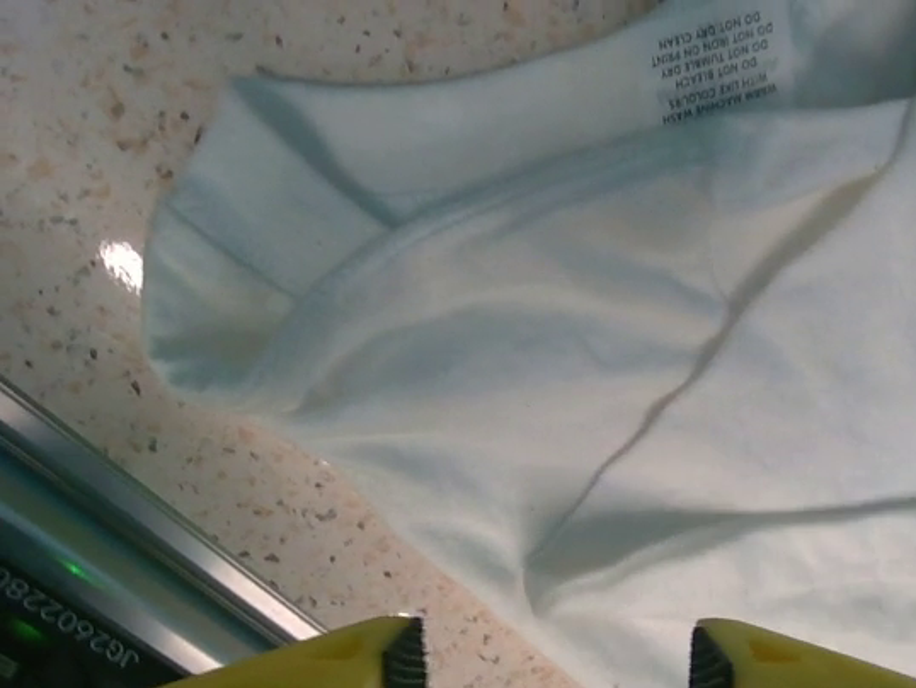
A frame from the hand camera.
If the white cloth near 746,365 is the target, which direction of camera turn would worsen the aim, right or left? Answer: left
Sliding the camera sideways to centre the white cloth near 746,365, which way should it move, left or right? Answer: right
